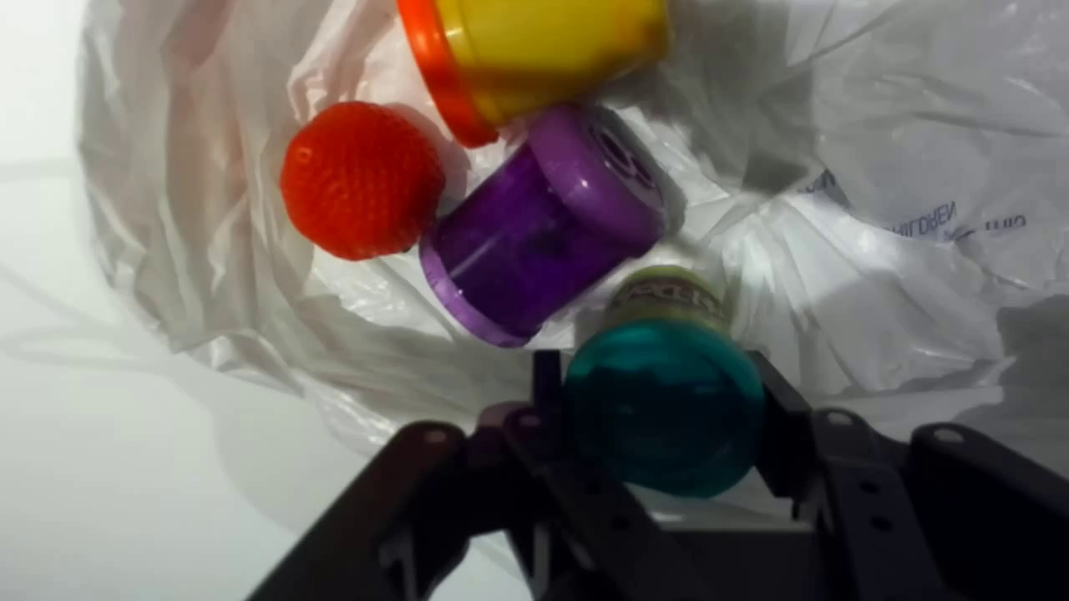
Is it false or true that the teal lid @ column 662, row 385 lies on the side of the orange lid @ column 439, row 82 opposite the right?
false
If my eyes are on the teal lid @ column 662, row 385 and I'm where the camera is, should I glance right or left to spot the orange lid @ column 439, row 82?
left
